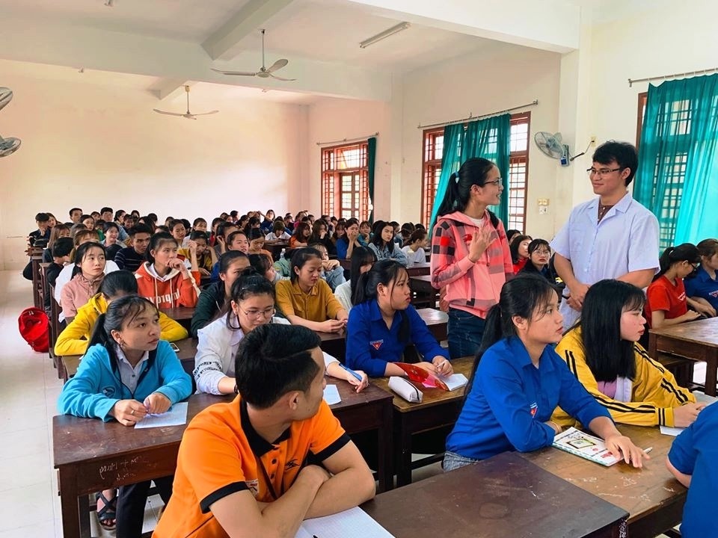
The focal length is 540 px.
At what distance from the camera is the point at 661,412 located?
1631mm

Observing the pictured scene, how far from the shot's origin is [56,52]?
6801 millimetres

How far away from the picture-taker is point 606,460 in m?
1.39

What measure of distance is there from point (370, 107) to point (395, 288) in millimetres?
8798

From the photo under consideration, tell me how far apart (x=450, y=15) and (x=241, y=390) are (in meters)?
5.15

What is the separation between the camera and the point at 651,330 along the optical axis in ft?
9.98

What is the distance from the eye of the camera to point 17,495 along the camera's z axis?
7.92 ft

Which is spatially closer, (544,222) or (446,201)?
(446,201)

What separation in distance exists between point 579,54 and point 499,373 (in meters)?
5.75

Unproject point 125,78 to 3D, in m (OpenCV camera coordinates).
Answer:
(-4.35, -3.54, 10.07)

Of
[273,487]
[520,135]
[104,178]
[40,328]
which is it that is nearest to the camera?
[273,487]

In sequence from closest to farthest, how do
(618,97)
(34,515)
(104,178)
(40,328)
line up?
(34,515) → (40,328) → (618,97) → (104,178)

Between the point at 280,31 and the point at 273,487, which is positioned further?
the point at 280,31

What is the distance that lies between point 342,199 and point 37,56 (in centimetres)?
659

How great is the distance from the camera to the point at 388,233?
627cm

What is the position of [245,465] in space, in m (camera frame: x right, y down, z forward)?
(-0.24, 0.41, 1.14)

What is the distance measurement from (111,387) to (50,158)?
1025 cm

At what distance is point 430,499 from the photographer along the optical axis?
121 centimetres

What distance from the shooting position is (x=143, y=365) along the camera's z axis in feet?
6.46

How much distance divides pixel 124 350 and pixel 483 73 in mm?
7127

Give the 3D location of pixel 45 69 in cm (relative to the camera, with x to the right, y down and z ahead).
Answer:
(-553, -351, 955)

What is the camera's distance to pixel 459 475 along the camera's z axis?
4.33 feet

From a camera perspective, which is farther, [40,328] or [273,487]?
[40,328]
